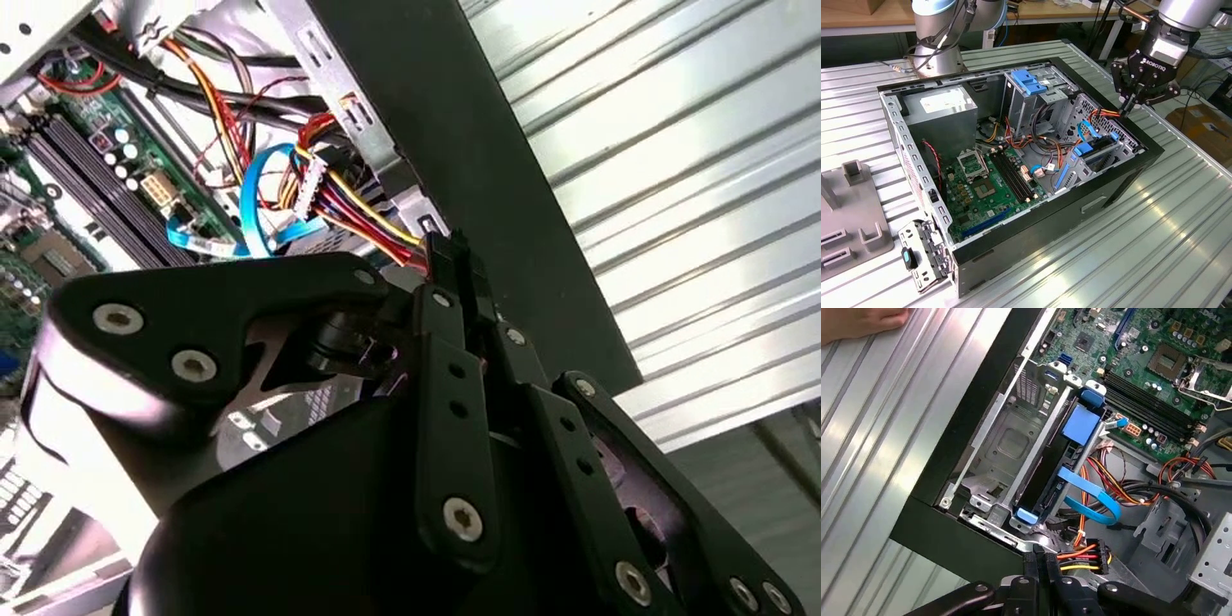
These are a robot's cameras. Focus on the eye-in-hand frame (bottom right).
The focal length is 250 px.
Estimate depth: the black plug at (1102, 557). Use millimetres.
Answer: 173 mm
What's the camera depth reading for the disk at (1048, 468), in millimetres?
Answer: 202 mm
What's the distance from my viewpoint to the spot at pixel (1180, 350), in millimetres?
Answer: 336 mm
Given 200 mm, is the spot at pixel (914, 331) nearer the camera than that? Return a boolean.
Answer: False
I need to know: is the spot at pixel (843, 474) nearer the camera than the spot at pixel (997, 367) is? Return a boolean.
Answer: False
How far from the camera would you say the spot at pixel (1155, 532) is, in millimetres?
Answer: 297 mm
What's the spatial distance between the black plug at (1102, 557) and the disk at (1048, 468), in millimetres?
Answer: 75 mm
